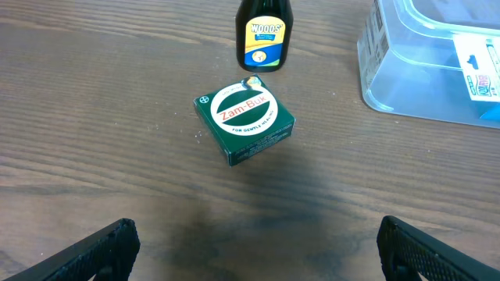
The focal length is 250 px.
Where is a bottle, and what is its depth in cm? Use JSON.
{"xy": [264, 16], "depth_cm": 21.9}
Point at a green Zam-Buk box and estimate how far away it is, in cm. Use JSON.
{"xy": [248, 120], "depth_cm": 20.9}
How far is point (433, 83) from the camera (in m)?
0.20
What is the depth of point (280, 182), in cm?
20.9
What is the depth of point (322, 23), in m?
0.32
